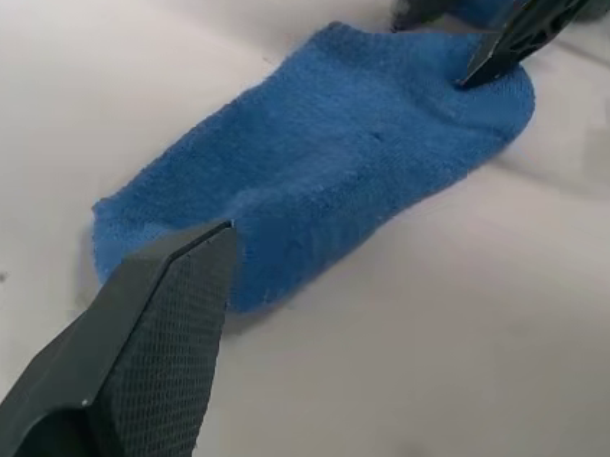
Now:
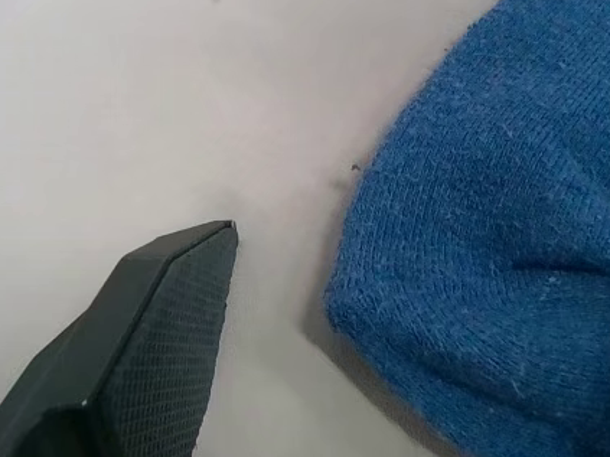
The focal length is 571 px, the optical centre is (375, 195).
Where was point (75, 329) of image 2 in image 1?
on the gripper
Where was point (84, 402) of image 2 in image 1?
on the gripper
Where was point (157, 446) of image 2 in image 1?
on the gripper
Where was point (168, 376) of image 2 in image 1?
on the gripper
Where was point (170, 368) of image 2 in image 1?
on the gripper
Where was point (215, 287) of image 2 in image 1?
on the gripper
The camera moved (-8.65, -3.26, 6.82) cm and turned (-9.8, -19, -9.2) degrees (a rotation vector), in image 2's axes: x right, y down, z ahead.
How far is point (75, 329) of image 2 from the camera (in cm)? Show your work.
Match in image 1: it moves with the camera, so can't triangulate
Estimated depth ~ 6.4 cm
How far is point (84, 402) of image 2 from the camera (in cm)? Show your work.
Match in image 1: it moves with the camera, so can't triangulate
Estimated depth ~ 5.5 cm
